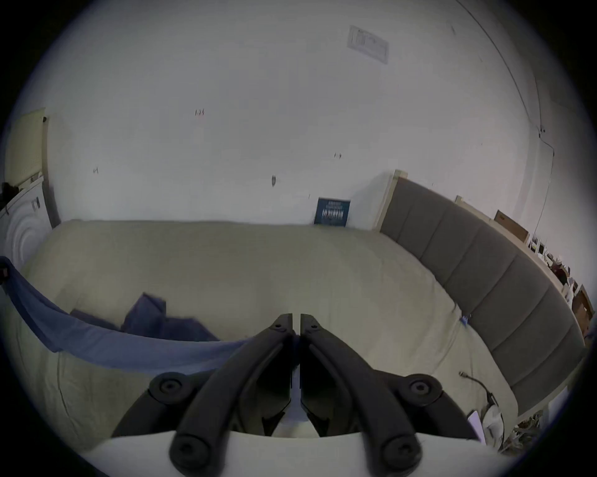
Query: In three-dimensional space, how far apart are the point at (x=351, y=303) and the point at (x=354, y=195) in cm? Leave out the unit.
Result: 59.0
Query: What is the direct line distance between the point at (x=389, y=223) and the point at (x=329, y=281) in cm? Leave out the unit.
Result: 52.0
Query: Report the depth value at the point at (x=329, y=281). I need it in cm. Leave out the unit.
Result: 49.1
Query: I'd like the distance from the camera to the point at (x=234, y=135). I need it in cm. Leave out the unit.
Result: 59.3
